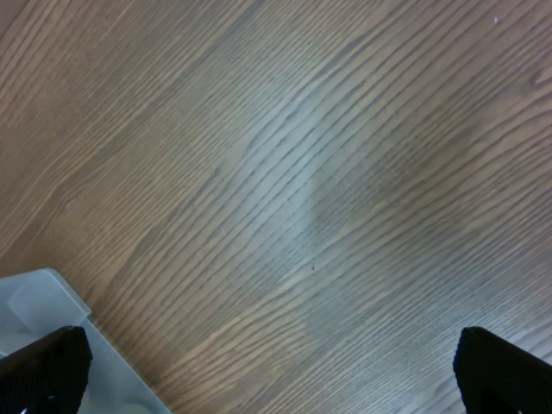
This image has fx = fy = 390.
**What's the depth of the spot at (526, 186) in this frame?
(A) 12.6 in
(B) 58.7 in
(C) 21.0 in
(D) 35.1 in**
(A)

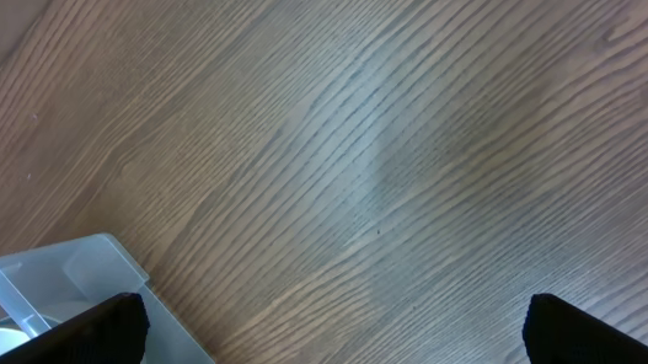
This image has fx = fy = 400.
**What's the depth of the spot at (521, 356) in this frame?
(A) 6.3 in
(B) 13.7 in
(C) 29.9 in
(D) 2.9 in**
(B)

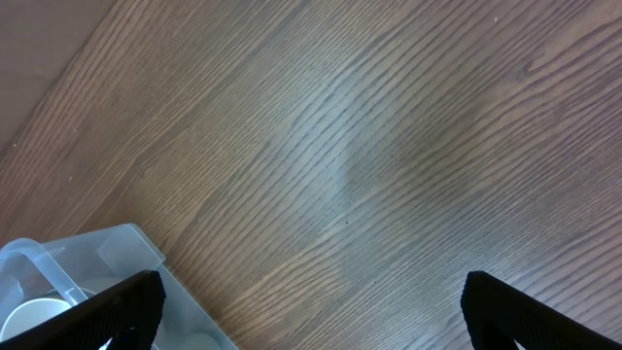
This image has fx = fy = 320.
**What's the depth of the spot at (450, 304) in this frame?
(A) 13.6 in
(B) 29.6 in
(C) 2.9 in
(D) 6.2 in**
(A)

